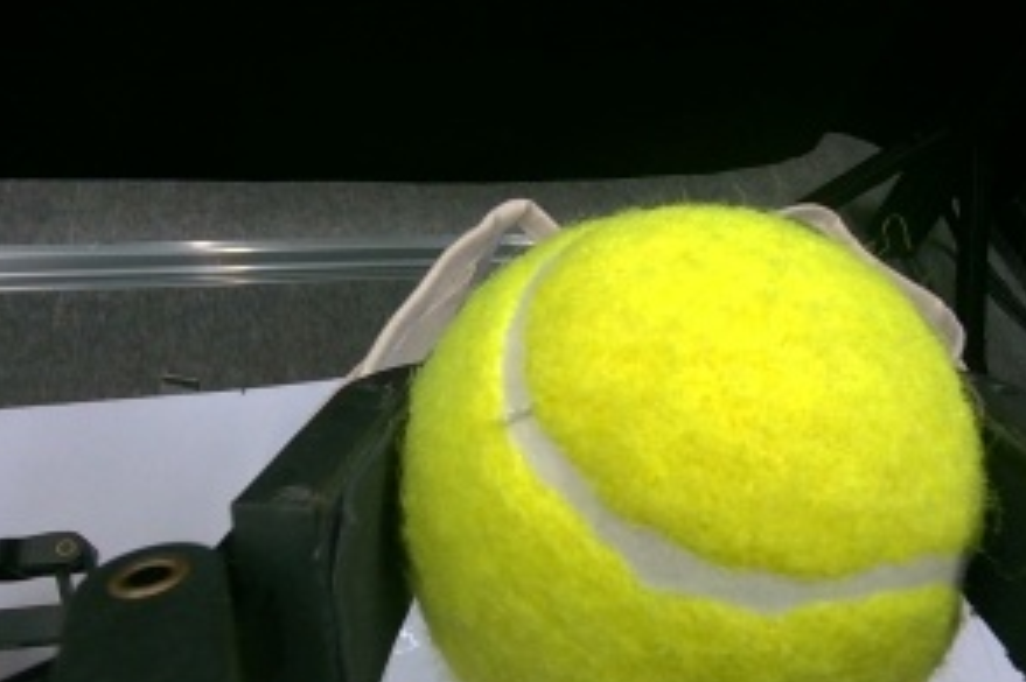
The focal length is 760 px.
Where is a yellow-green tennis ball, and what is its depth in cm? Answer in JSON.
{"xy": [691, 463], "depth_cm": 6.6}
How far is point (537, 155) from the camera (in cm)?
135.9
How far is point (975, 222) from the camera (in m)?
1.367
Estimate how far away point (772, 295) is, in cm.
7.6
